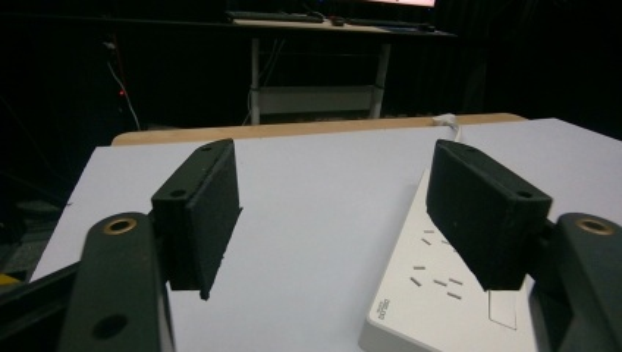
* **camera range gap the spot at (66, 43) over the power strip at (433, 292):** 945 mm
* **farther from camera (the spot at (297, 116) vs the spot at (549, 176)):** the spot at (297, 116)
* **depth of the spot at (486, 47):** 1441 mm
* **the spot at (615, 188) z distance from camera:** 392 mm
